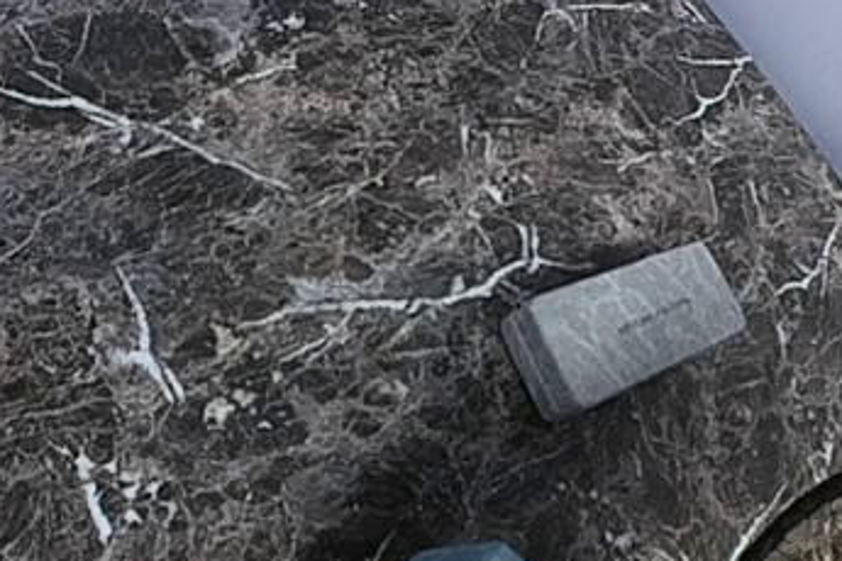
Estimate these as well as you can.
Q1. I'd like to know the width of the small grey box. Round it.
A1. 6cm

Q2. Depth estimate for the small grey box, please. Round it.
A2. 43cm

